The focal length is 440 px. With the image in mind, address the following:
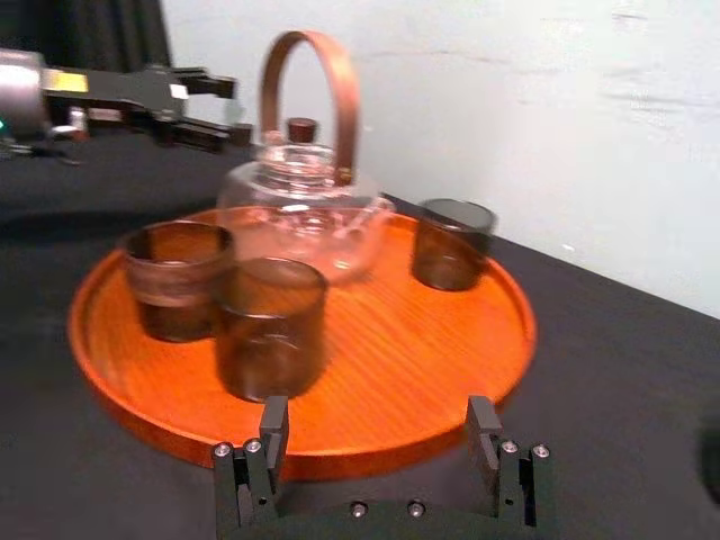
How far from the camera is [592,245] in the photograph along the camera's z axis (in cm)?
45.0

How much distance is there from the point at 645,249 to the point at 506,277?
0.15 m

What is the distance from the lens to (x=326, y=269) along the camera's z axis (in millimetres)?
351

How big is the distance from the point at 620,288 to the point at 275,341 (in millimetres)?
344

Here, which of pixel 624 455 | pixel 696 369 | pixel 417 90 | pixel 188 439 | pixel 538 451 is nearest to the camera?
pixel 538 451

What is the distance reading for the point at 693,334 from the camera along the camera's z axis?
0.35 metres

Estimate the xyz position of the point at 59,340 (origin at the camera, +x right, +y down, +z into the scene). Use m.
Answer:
(-0.199, 0.042, 0.288)

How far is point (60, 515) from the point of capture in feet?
0.61

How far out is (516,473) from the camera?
0.14 metres

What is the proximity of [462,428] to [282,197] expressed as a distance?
0.21 metres

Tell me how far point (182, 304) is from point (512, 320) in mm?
239

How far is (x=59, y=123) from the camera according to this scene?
0.33 m

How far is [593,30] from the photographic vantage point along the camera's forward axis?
1.289 feet

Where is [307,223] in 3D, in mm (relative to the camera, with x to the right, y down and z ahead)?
(-41, -41, 337)

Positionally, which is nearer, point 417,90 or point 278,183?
point 278,183

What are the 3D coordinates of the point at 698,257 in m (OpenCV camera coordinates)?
(0.298, -0.018, 0.390)

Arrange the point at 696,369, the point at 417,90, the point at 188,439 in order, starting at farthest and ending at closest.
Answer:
the point at 417,90 → the point at 696,369 → the point at 188,439

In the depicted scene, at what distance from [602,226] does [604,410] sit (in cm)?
23.1

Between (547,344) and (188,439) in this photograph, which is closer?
(188,439)

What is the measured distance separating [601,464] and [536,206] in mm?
310

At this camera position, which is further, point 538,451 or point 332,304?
point 332,304

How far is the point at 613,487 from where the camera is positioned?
0.22m

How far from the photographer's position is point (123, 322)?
30.3 cm
